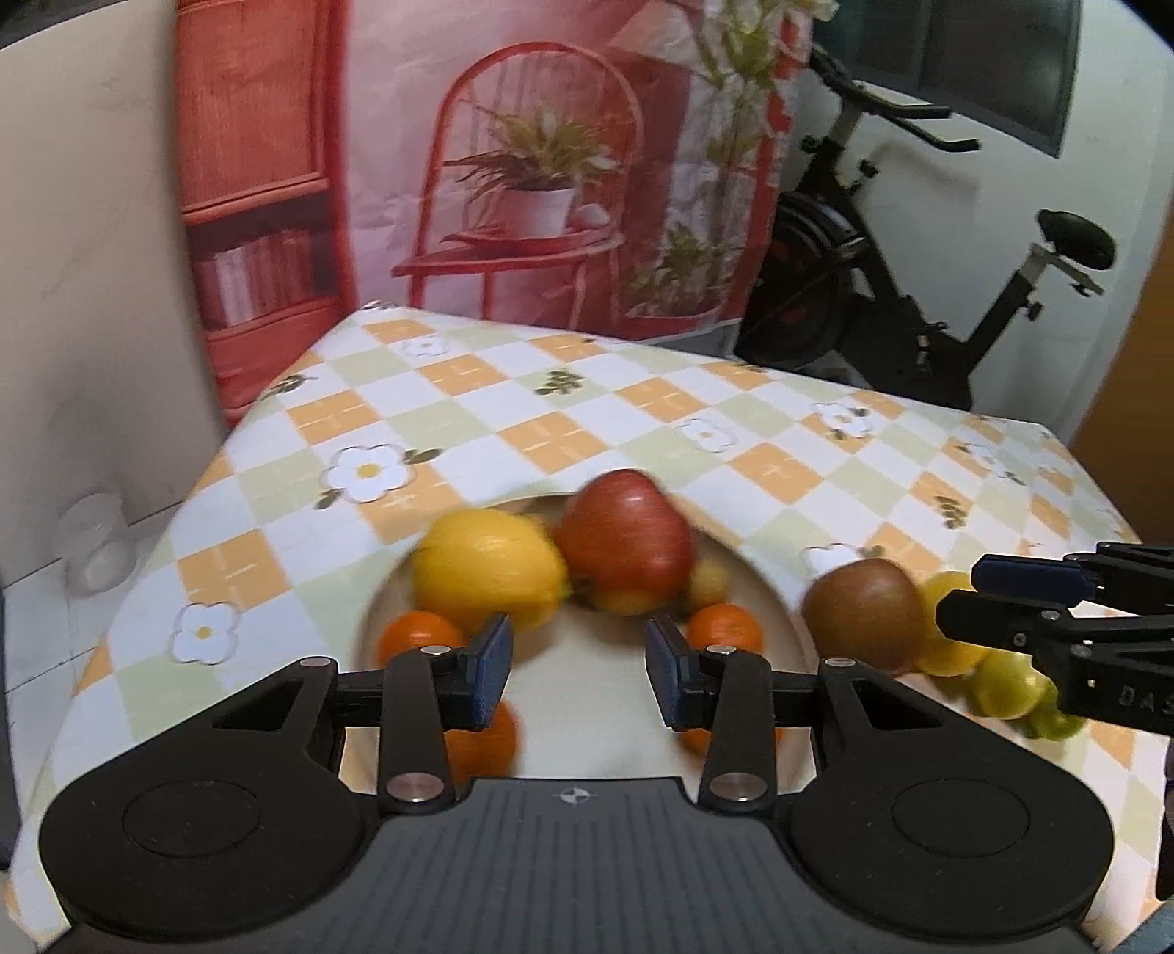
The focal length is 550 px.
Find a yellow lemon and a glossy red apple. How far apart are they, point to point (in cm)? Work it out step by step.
Yellow lemon: at (487, 569), depth ≈ 20.5 cm
Glossy red apple: at (628, 539), depth ≈ 22.3 cm
Difference across the image ≈ 5.6 cm
Depth difference = 22.3 - 20.5 = 1.8 cm
Total distance = √(difference across the image² + depth difference²) = √(5.6² + 1.8²) = 5.9 cm
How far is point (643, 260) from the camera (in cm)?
100.8
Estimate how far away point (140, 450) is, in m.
0.79
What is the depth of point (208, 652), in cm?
20.6
